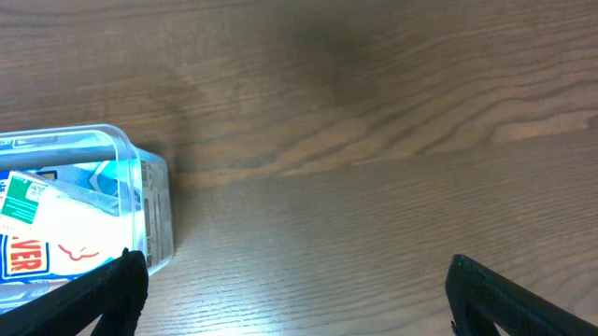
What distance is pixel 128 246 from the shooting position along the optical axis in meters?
0.23

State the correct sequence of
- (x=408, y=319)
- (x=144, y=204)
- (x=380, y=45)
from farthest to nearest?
(x=380, y=45)
(x=408, y=319)
(x=144, y=204)

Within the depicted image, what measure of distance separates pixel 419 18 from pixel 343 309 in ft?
1.03

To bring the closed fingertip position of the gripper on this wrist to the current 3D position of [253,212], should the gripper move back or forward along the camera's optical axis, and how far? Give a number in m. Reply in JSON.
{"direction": "forward", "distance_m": 0.211}

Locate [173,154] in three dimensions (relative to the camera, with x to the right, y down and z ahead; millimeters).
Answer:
(-127, -13, 311)

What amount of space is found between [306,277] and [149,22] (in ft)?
1.03

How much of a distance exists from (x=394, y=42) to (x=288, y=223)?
22.1cm

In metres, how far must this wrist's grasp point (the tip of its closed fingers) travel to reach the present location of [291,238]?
0.21

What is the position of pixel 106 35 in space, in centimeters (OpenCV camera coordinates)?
(-20.4, -14.2, 32.3)

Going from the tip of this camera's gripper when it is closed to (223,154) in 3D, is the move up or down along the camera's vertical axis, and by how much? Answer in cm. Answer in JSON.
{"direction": "up", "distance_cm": 4.7}

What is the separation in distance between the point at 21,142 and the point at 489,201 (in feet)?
1.35

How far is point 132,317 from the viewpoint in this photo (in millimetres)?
88

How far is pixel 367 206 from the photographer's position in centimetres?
30.6

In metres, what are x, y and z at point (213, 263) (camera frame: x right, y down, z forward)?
(-0.083, 0.097, 0.302)

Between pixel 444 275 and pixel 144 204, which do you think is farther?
pixel 444 275

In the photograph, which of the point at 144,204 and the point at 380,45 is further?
the point at 380,45

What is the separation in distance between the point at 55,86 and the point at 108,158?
0.12 meters

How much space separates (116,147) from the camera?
0.723 feet

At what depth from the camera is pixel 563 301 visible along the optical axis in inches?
11.70

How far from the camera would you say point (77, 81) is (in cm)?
31.8

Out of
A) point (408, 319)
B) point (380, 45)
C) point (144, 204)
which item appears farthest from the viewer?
point (380, 45)

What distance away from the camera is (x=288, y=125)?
1.028 feet

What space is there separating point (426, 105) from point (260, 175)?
18.7cm

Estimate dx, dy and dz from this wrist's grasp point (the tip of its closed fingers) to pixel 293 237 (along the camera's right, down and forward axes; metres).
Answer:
(-0.002, 0.036, 0.209)

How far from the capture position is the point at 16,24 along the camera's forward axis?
1.063 ft

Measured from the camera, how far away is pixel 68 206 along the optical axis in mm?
246

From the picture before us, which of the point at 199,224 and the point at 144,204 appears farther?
the point at 199,224
